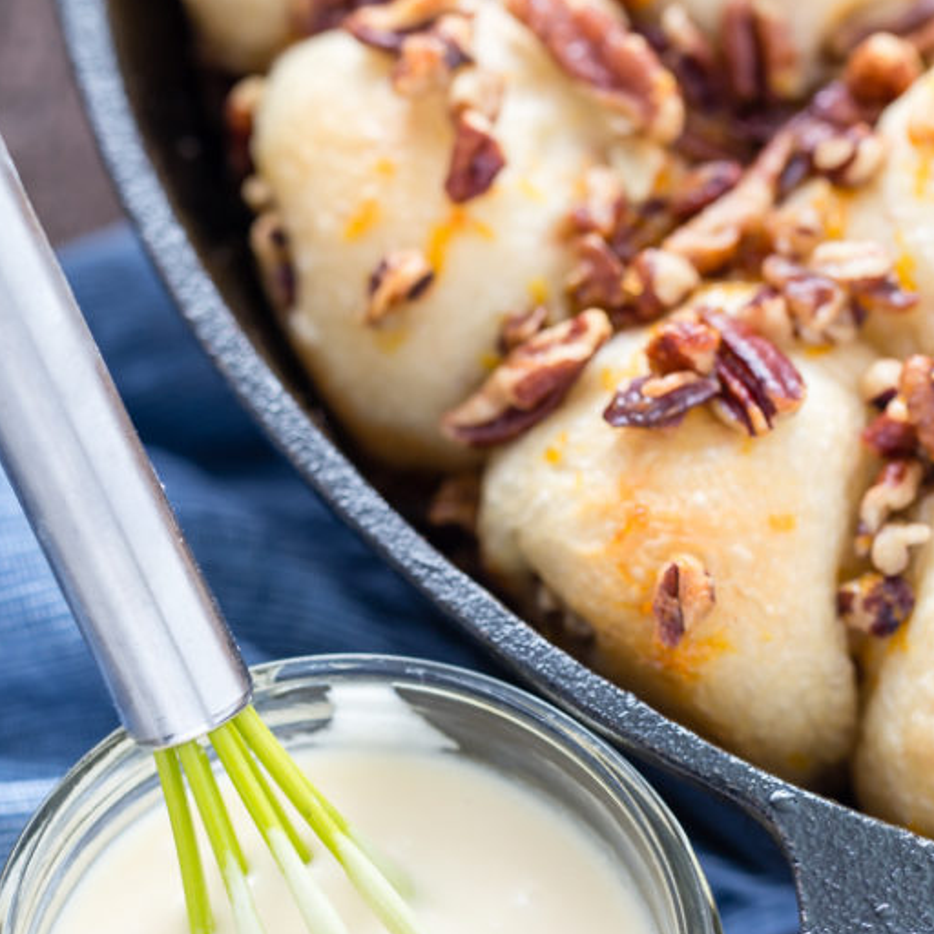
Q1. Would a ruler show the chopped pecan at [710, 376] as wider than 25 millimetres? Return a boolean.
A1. false

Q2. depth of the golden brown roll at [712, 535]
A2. about 319 millimetres

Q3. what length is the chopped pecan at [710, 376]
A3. about 19 millimetres

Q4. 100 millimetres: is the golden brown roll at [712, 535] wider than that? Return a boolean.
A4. false

